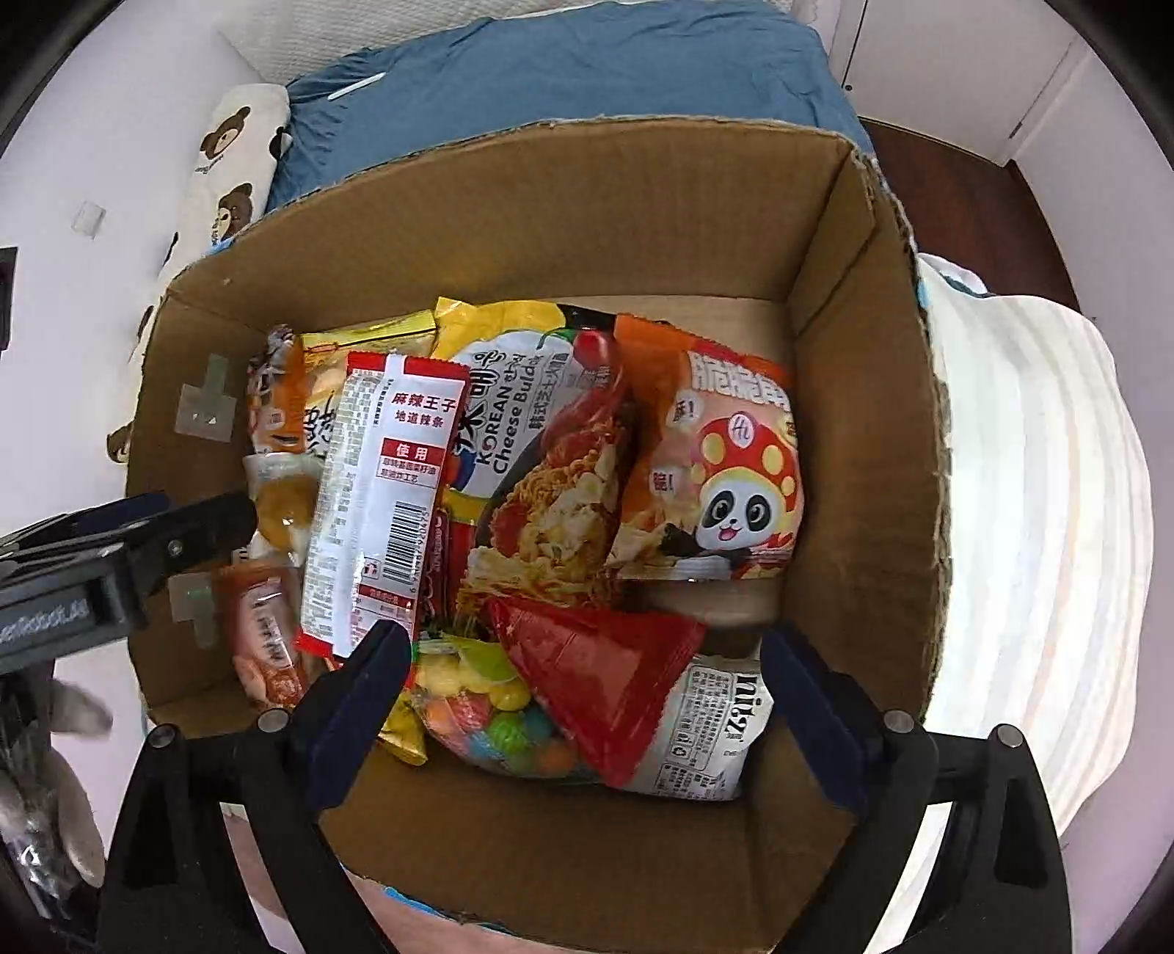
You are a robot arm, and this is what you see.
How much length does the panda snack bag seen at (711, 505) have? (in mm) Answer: 85 mm
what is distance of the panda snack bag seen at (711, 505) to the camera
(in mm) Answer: 136 mm
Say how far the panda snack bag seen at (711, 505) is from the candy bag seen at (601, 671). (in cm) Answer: 6.1 cm
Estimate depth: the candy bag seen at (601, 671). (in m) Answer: 0.129 m
